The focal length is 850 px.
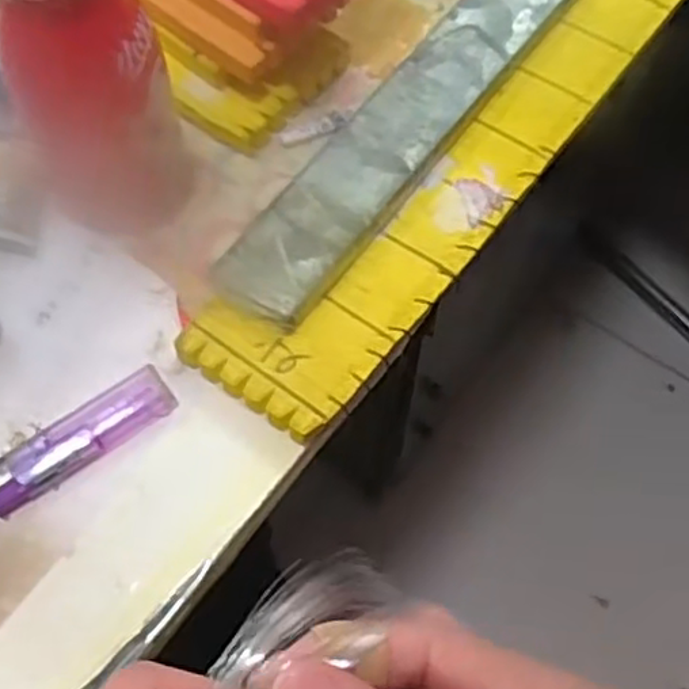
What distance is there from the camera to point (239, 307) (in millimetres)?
342

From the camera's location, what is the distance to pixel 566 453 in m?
1.08

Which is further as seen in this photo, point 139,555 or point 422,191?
point 422,191

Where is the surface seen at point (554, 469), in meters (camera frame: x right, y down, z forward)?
(0.266, 0.160, 1.076)

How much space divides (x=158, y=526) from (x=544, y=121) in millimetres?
243

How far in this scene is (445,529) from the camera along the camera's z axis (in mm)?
1041

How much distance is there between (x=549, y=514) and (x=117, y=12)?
893mm

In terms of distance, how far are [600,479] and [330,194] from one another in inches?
32.30

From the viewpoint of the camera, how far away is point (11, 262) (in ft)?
1.19

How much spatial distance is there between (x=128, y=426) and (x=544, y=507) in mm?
833

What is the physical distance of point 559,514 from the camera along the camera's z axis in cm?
106.2

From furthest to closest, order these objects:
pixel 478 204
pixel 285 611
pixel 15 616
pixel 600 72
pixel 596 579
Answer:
pixel 596 579
pixel 600 72
pixel 478 204
pixel 15 616
pixel 285 611

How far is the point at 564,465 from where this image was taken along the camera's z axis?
107.7 cm

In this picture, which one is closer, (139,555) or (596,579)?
(139,555)

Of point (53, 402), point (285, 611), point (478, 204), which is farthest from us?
point (478, 204)

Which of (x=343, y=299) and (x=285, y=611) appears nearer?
(x=285, y=611)

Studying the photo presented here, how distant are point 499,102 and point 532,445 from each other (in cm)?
74.5

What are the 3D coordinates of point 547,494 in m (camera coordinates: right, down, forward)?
(0.256, 0.190, 1.069)

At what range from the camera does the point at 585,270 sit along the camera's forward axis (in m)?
1.26

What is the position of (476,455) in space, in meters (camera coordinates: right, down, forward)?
(0.165, 0.139, 1.061)

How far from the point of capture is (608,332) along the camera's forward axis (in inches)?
46.97

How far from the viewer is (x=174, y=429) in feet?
1.06

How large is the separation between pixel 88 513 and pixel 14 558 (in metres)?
0.03
